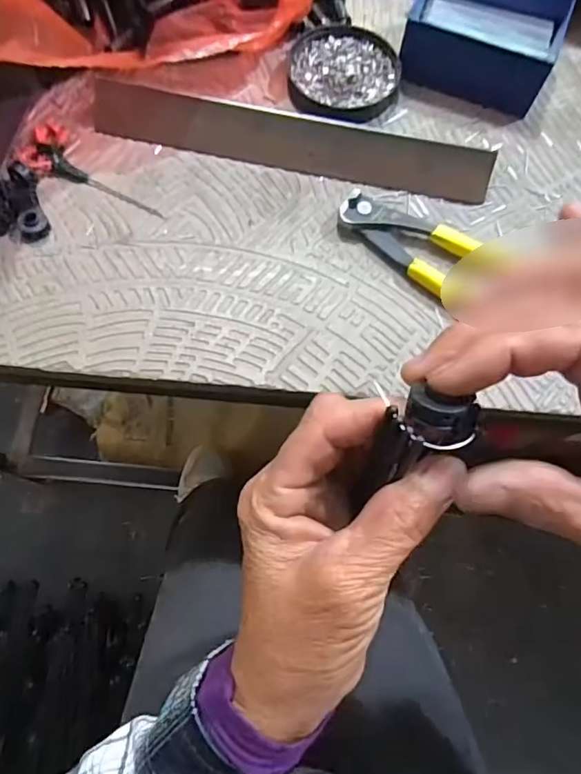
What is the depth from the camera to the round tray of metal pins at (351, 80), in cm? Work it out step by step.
Edge pixels: (287, 74), (400, 74)
True size across the view ≈ 8.8 cm
Size in pixels = 400 - 287 = 113 px
Focal length ≈ 520 px
Distance from the camera = focal length · true size / size in pixels = 520 · 8.8 / 113 = 40.5 cm
